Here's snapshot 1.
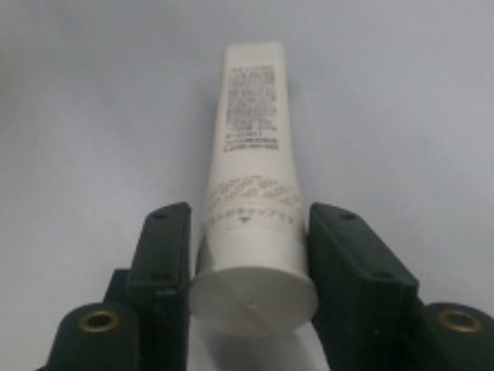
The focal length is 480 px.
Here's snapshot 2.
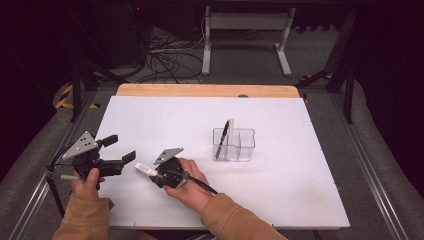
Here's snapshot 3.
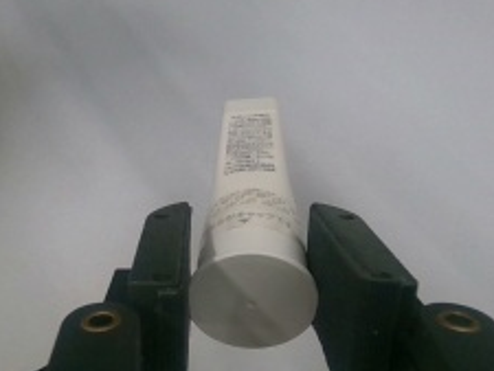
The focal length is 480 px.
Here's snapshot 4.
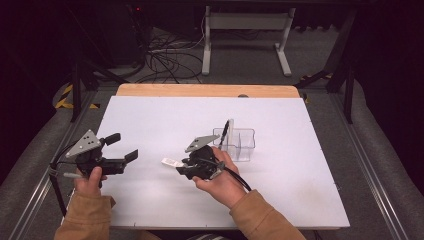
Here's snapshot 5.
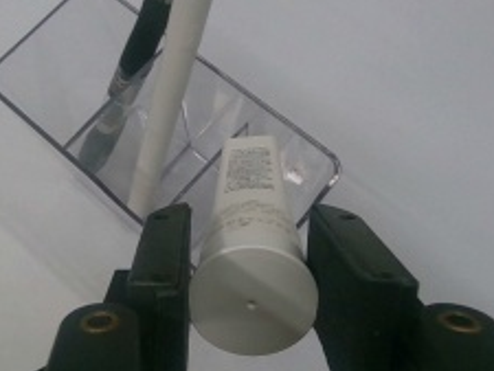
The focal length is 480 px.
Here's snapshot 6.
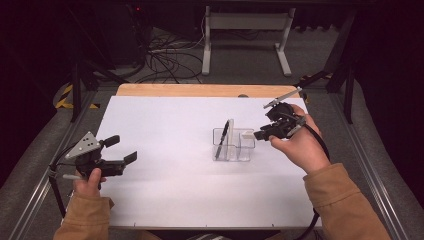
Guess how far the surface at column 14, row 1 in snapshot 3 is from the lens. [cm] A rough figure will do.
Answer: 31
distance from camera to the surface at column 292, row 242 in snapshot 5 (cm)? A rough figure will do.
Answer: 9
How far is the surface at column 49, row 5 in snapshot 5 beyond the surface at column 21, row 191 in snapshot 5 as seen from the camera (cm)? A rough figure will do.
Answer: 4
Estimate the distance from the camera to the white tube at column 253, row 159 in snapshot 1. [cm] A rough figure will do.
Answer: 10
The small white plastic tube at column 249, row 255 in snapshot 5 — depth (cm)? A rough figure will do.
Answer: 9
